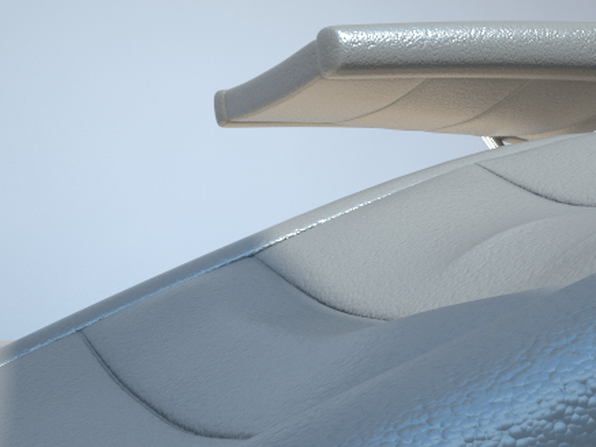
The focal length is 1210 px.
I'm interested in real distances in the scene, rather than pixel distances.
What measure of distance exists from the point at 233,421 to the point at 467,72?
0.99 meters

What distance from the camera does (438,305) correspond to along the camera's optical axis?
56 centimetres

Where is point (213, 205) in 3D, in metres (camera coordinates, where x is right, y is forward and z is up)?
(-0.41, 6.12, 0.09)

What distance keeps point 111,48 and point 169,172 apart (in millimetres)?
639

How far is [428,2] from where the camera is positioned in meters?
6.46

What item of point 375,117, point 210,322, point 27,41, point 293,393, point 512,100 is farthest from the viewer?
point 27,41

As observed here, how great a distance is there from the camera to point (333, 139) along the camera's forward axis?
6295 millimetres

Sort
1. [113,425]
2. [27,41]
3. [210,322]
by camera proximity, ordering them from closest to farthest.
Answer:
[113,425] → [210,322] → [27,41]

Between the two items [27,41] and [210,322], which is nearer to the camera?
[210,322]

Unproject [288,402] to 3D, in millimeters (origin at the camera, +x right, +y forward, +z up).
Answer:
(-3, 360, -53)

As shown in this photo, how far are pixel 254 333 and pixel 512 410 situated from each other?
319mm

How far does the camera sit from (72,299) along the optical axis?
5929mm

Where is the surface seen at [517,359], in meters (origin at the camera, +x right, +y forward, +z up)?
(0.05, 0.27, -0.03)

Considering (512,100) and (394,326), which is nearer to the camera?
(394,326)

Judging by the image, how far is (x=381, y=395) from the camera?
29 centimetres

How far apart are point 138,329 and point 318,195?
18.2ft

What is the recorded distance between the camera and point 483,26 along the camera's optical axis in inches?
52.0

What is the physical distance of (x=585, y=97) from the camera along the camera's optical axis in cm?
148

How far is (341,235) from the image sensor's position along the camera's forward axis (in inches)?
31.0

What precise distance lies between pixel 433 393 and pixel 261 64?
5.99 m

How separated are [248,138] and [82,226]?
924 millimetres

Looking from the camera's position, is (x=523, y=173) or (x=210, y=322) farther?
(x=523, y=173)

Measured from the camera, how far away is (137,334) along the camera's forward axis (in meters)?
0.72
